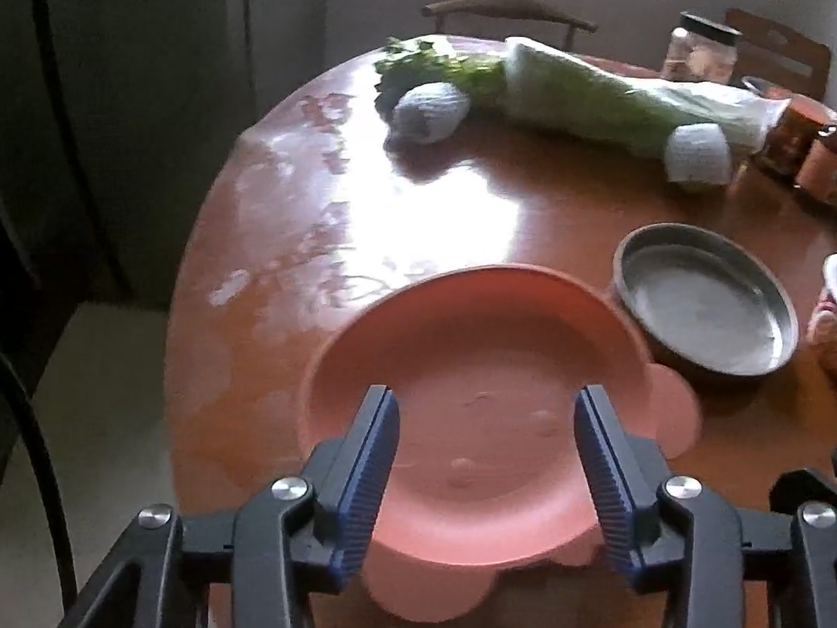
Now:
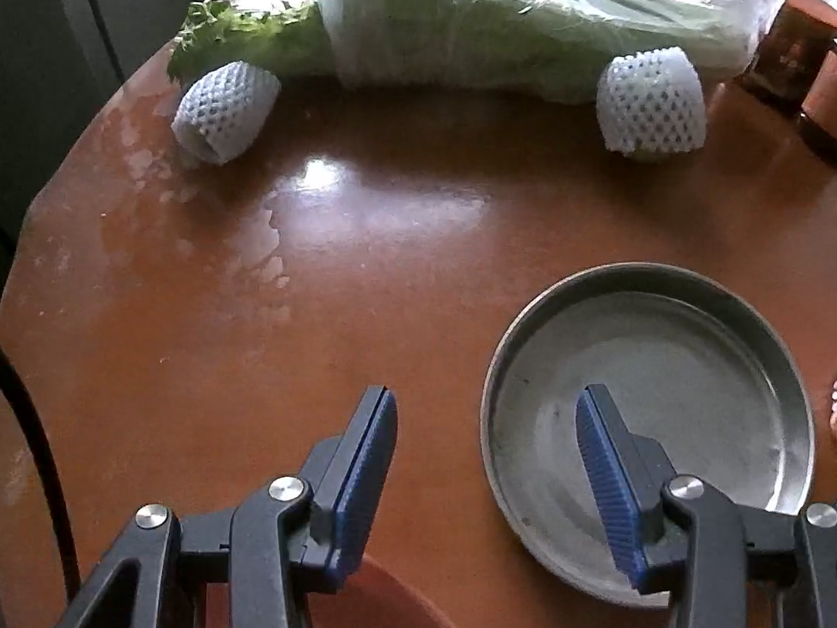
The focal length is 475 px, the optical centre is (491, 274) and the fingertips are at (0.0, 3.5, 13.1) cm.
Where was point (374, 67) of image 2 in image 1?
[531, 110]
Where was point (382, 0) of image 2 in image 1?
[547, 69]
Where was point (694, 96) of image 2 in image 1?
[723, 152]
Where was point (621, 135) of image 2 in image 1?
[679, 172]
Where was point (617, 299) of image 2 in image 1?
[672, 248]
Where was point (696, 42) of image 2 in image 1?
[727, 125]
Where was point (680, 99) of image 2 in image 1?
[715, 153]
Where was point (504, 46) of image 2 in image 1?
[613, 113]
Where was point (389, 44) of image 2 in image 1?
[545, 98]
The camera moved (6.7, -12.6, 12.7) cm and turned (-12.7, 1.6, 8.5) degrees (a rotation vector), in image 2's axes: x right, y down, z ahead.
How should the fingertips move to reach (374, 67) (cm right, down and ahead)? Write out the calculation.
Same point in image 1: (531, 110)
Lens distortion: too large to triangulate
Depth ~ 26.5 cm
Right of the camera ~ -7.2 cm
Down from the camera ~ -12.7 cm
From the fingertips = (right, down, depth) - fingertips = (-7.2, -12.7, 26.5) - (0.0, 3.5, 13.1) = (-7.2, -16.2, 13.4) cm
Is that point where the fingertips would close? no
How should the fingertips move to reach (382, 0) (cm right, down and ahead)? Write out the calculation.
Same point in image 1: (547, 69)
Lens distortion: too large to triangulate
Depth ~ 22.9 cm
Right of the camera ~ -6.1 cm
Down from the camera ~ -15.4 cm
From the fingertips = (right, down, depth) - fingertips = (-6.1, -15.4, 22.9) - (0.0, 3.5, 13.1) = (-6.1, -18.9, 9.8) cm
Is that point where the fingertips would close? no
